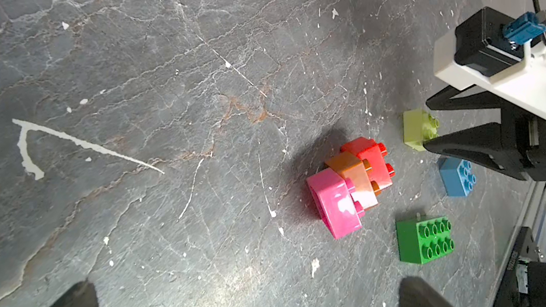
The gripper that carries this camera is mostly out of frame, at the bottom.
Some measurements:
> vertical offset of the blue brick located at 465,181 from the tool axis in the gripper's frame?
14.9 centimeters down
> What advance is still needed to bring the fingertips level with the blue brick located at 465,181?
24.2 centimeters
